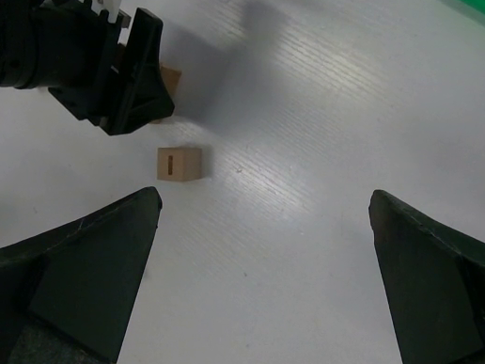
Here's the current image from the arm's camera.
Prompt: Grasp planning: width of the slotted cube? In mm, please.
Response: Around 41 millimeters, I'd say.

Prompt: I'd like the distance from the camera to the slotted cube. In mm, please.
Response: Its depth is about 338 millimeters.

